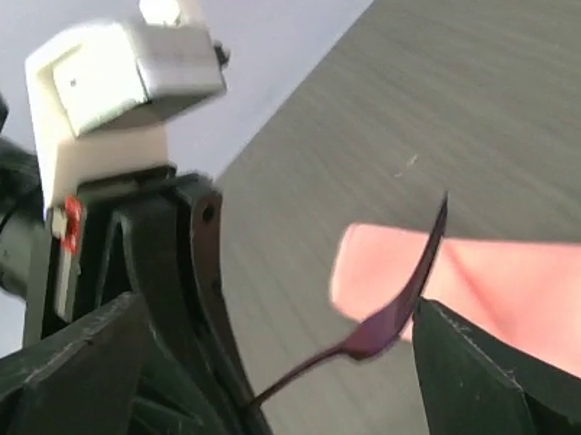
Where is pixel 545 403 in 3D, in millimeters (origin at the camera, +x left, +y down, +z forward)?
(-35, 26, 77)

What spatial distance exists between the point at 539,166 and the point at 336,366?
218 millimetres

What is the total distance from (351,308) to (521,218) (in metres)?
0.14

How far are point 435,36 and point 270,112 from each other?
0.822 ft

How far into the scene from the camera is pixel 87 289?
196 millimetres

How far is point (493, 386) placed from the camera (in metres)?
0.09

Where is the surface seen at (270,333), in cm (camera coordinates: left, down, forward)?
(1.8, 10.8, 52.5)

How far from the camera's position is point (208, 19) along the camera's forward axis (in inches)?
27.00

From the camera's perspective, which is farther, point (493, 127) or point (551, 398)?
point (493, 127)

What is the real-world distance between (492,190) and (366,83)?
0.734ft

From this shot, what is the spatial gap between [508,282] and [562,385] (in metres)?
0.30

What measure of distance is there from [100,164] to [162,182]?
2.6 centimetres

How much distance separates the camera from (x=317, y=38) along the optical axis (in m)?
0.75

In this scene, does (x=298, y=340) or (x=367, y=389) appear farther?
(x=298, y=340)

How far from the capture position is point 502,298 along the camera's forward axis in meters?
0.36

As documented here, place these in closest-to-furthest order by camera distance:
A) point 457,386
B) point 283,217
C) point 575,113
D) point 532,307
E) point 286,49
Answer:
point 457,386
point 532,307
point 575,113
point 283,217
point 286,49

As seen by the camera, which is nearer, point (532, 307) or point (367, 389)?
point (532, 307)

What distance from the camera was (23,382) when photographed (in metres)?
0.09

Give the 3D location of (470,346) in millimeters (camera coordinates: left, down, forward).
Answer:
(-34, 24, 105)

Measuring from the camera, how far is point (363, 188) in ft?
1.75

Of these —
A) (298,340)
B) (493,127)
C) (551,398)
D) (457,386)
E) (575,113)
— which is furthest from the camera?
(298,340)

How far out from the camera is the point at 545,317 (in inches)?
13.38

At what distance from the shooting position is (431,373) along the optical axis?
0.429 feet
